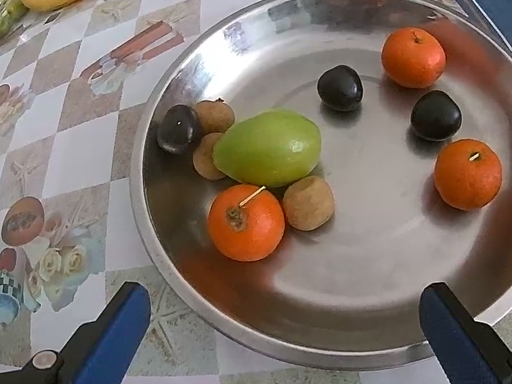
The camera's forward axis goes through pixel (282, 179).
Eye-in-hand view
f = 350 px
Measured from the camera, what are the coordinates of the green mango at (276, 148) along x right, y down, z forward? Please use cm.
-0.3, -1.9, 16.5
